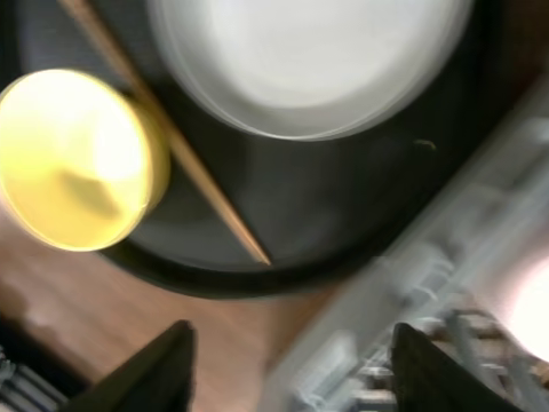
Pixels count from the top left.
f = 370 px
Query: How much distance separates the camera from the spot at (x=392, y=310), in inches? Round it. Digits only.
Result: 7
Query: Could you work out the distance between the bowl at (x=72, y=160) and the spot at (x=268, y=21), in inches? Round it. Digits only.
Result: 7
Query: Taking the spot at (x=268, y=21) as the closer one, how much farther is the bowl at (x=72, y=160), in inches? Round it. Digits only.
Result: 2
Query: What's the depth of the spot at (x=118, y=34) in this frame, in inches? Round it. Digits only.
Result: 11
